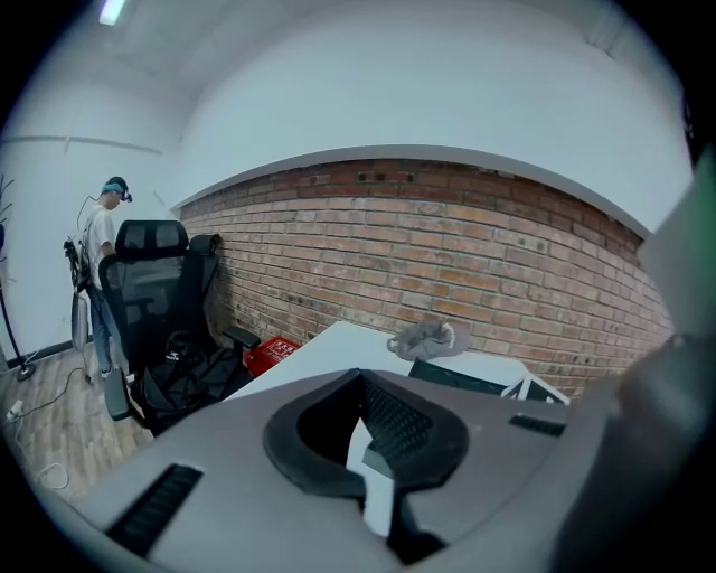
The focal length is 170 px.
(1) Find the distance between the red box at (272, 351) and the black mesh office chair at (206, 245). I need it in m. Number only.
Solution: 0.897
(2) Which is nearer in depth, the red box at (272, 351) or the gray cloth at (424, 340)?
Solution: gray cloth
